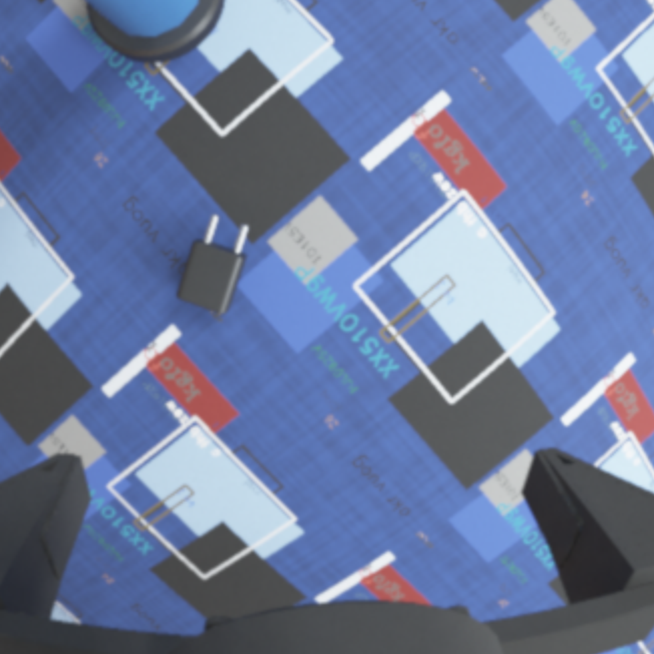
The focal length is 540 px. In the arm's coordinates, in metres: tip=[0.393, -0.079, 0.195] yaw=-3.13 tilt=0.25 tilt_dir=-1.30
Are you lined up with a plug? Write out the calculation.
Plug: pixel (213, 271)
Where the gripper would land: (310, 311)
Error right in the image ≈ -0.057 m
Error up in the image ≈ 0.028 m
Image right, in the arm's axes = (cos(yaw), sin(yaw)) = (cos(-3.13), sin(-3.13)) = (-1.000, -0.012)
Image up, in the arm's axes = (-sin(yaw), cos(yaw)) = (0.012, -1.000)
Move = error right · image right + error up · image up = -0.057 · (-1.000, -0.012) + 0.028 · (0.012, -1.000) = (0.057, -0.027) m
Target = tip + move = (0.393, -0.079) + (0.057, -0.027) = (0.450, -0.106) m
Distance to move = √(0.057² + (-0.027)²) = 0.063 m
Lined up (within 0.02 m)? 0.063 ≥ 0.02, so no
